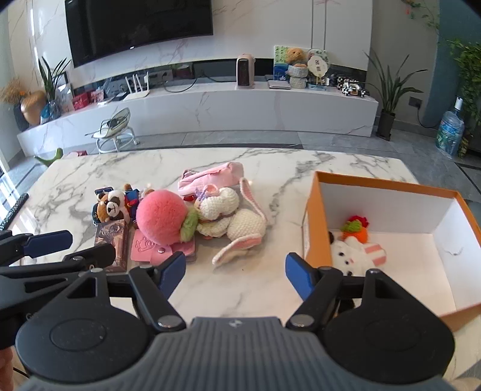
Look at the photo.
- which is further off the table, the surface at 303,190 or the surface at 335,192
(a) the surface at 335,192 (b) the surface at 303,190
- a
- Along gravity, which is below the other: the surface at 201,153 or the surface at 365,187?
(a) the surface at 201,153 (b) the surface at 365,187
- a
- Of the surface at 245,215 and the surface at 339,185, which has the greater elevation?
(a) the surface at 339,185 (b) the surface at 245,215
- a
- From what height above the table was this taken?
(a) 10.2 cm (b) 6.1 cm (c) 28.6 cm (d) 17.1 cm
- c
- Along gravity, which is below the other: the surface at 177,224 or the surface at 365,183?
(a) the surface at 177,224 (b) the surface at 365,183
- a
